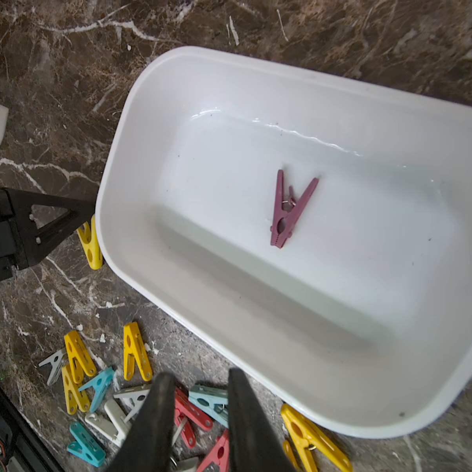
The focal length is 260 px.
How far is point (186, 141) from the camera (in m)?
0.247
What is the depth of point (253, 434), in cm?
6.6
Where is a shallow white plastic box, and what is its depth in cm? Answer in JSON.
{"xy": [364, 317], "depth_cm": 18.9}
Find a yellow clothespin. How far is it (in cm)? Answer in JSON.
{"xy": [306, 435], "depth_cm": 20.0}
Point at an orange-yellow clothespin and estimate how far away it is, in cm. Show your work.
Pixel: (86, 231)
Edge pixels: (85, 223), (94, 269)
Apparent size = √((94 - 85)² + (269 - 223)²) = 47 px
Physical size ≈ 5.1 cm
Depth = focal length · physical size / apparent size = 260 · 5.1 / 47 = 28.2 cm
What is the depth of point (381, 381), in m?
0.166
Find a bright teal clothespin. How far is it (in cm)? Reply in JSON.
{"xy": [99, 382], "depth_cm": 30.2}
